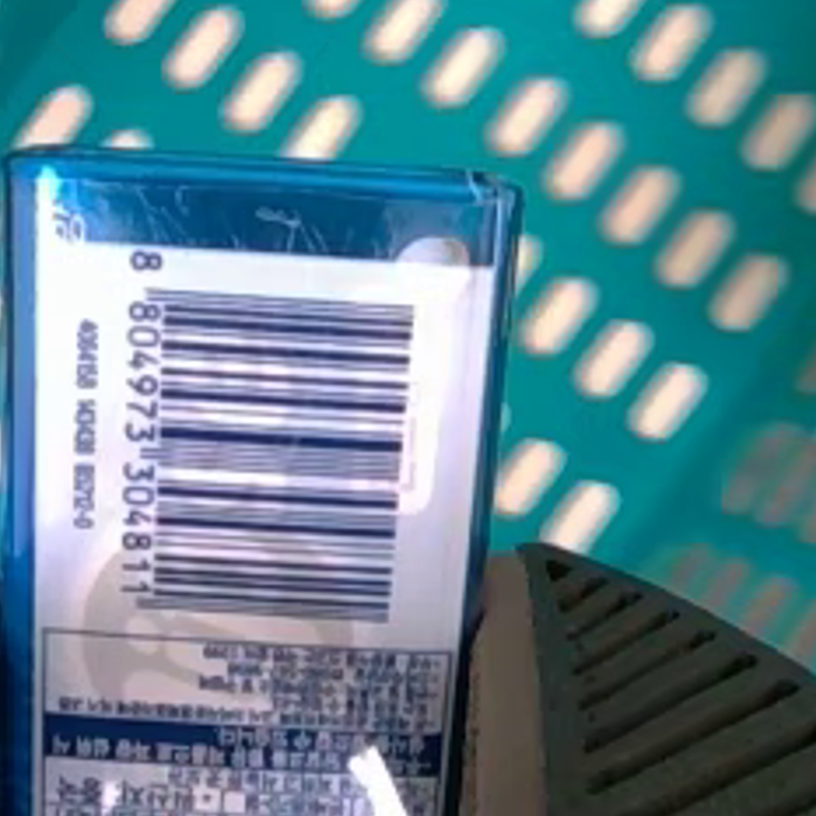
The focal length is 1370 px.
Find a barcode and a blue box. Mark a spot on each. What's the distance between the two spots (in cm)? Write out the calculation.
Barcode: pixel (278, 453), depth ≈ 11.1 cm
Blue box: pixel (260, 194), depth ≈ 10.6 cm
Offset across the image ≈ 2.0 cm
Depth offset = 11.1 − 10.6 = 0.5 cm
Straight-line distance = √(offset across the image² + depth offset²) = √(2.0² + 0.5²) = 2.1 cm
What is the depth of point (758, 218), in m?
0.335
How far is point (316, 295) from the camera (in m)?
0.108
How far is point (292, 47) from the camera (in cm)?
32.7
